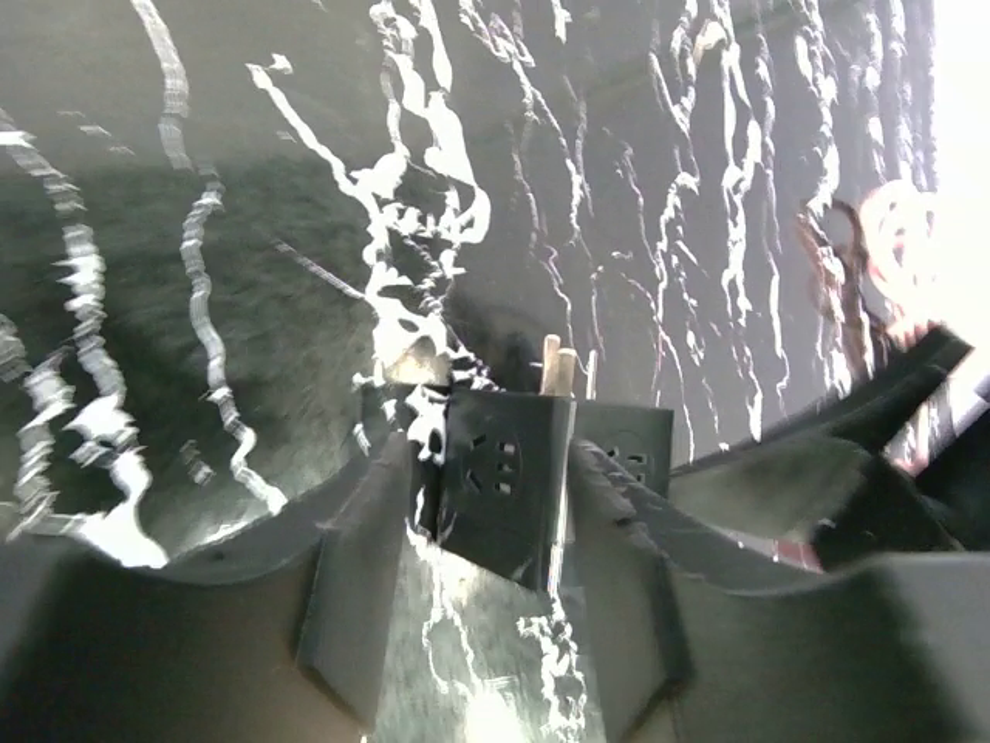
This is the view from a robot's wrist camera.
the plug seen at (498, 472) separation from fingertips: 4 centimetres
